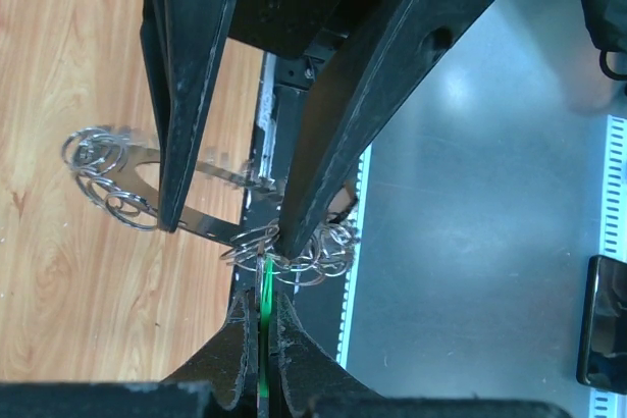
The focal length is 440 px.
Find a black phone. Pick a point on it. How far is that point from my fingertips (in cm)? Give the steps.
Where the fingertips would meet: at (263, 300), depth ~ 14.9 cm
Black phone: at (607, 322), depth ~ 54.5 cm
Forward = object depth - fingertip depth = 54.5 - 14.9 = 39.6 cm
Right of the fingertips ~ 42.5 cm
Down from the fingertips ~ 7.5 cm
Total distance = sqrt(forward**2 + right**2 + down**2) = sqrt(39.6**2 + 42.5**2 + 7.5**2) = 58.6 cm
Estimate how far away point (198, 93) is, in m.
0.118
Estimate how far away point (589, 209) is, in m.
0.563
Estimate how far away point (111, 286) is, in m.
0.410
